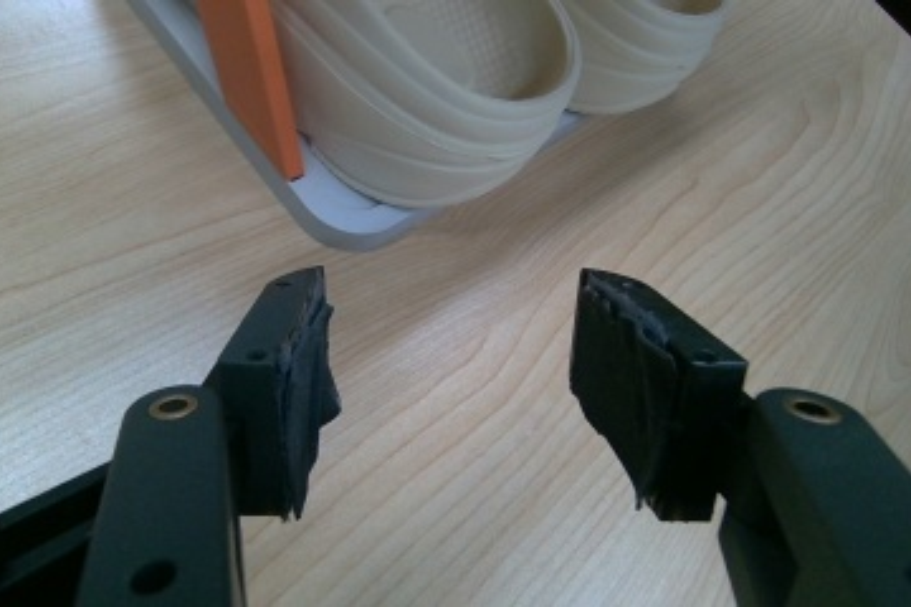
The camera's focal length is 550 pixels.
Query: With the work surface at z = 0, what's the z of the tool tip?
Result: 71 mm
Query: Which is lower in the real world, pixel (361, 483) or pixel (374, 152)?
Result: pixel (361, 483)
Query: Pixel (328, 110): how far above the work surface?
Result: 33 mm
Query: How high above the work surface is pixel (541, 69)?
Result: 52 mm
